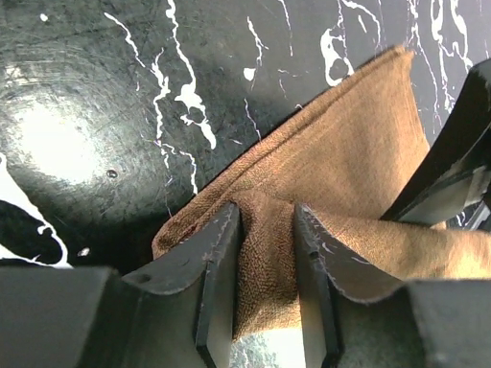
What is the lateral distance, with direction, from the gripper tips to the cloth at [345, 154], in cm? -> 4.1 centimetres to the right.
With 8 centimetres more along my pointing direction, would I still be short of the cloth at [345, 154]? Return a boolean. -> False
